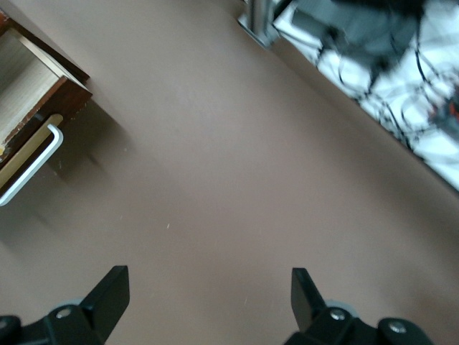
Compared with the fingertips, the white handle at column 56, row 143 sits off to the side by 27 centimetres left.
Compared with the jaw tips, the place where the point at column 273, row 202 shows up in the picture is higher.
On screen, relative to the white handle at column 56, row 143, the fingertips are lower.
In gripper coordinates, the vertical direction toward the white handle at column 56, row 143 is up.
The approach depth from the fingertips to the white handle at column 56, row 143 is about 30 centimetres.
